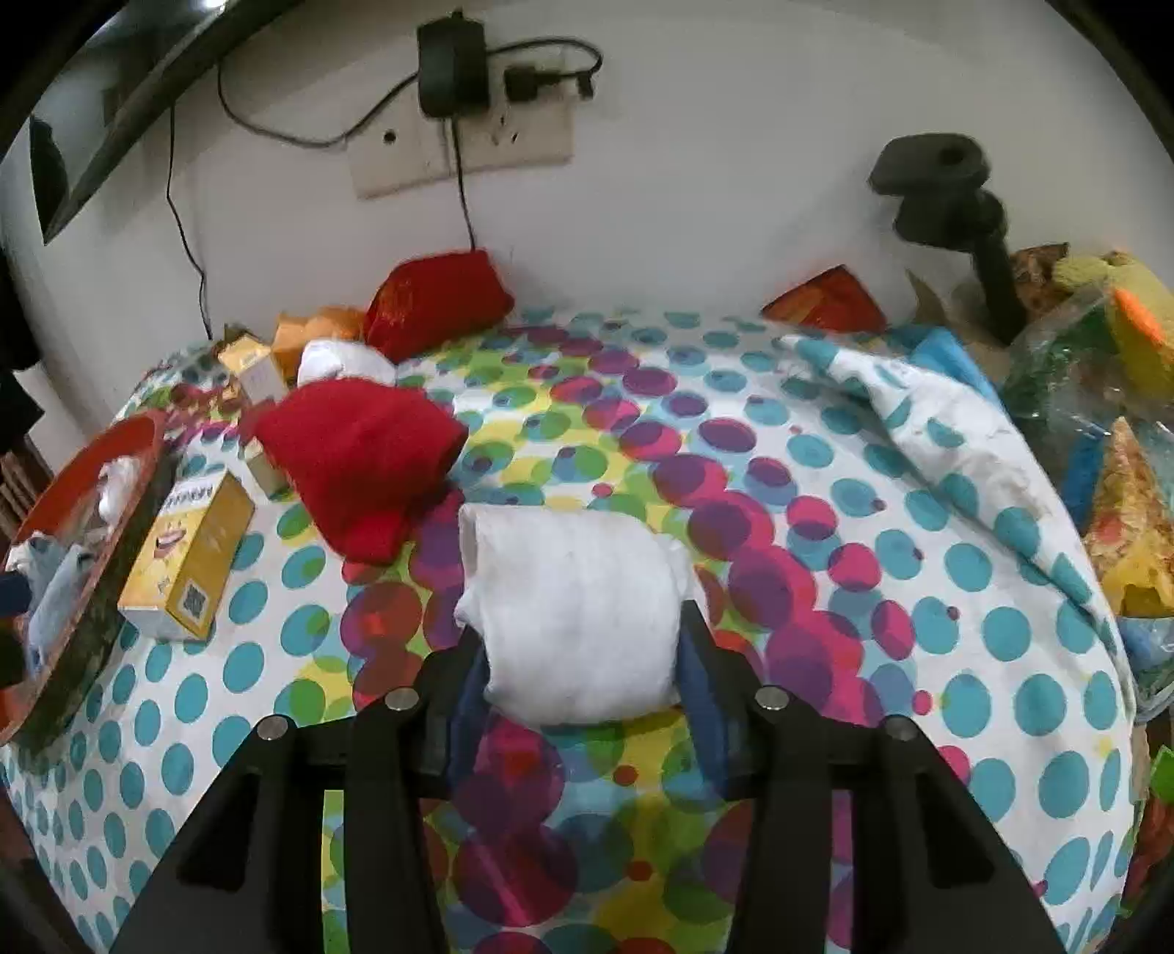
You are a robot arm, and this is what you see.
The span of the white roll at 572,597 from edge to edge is 0.054 metres.
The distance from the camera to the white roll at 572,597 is 0.100 metres.
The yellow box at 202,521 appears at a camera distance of 0.153 metres.
